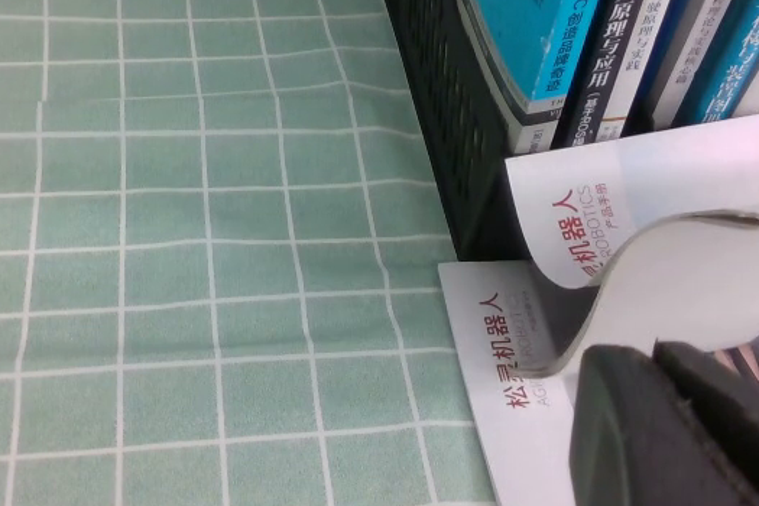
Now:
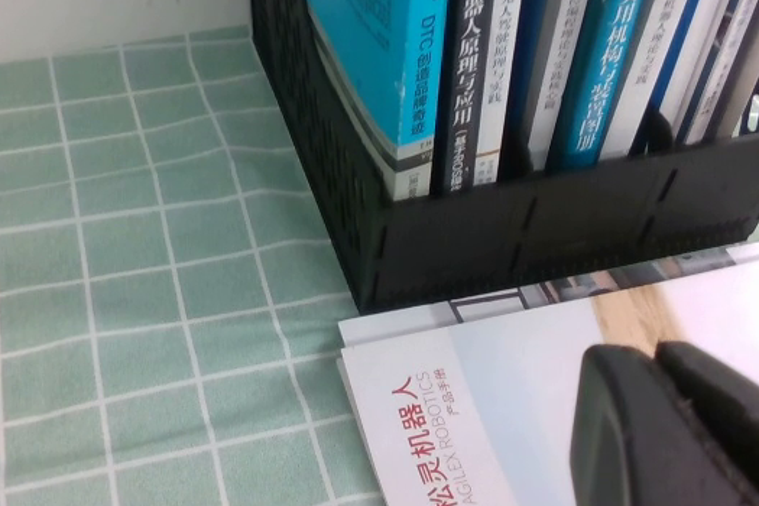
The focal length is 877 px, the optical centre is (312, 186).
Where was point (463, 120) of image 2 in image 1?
[598, 83]
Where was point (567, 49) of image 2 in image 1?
[710, 27]
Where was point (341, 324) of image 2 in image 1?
[440, 266]
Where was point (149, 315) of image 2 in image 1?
[261, 230]
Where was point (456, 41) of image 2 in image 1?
[609, 4]
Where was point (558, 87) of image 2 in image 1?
[694, 63]
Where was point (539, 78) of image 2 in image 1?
[677, 52]
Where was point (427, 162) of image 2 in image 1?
[554, 120]
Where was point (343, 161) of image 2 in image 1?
[465, 109]
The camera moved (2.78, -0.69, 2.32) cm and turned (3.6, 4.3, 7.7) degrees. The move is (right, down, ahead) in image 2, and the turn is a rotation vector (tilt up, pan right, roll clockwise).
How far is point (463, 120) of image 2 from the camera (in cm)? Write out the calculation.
In image 1: (598, 83)
Lens distortion: small
Corrected for the turn = (598, 83) rotated by (-3.6, -4.3, -7.7) degrees = (513, 108)
Disparity in x = 513 - 463 = 50 px
Pixels from centre = 513 - 312 = 201 px
Depth = (focal length * move right - pixels from centre * move ahead) / disparity = (877 * 2.78 - 201 * 2.32) / 50 = (2438.06 - 466.32) / 50 = 1971.74 / 50 = 39.4 cm
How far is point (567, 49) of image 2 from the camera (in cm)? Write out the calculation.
In image 1: (710, 27)
Lens distortion: small
Corrected for the turn = (710, 27) rotated by (-3.6, -4.3, -7.7) degrees = (609, 42)
Disparity in x = 609 - 567 = 42 px
Pixels from centre = 609 - 312 = 297 px
Depth = (focal length * move right - pixels from centre * move ahead) / disparity = (877 * 2.78 - 297 * 2.32) / 42 = (2438.06 - 689.04) / 42 = 1749.02 / 42 = 41.6 cm
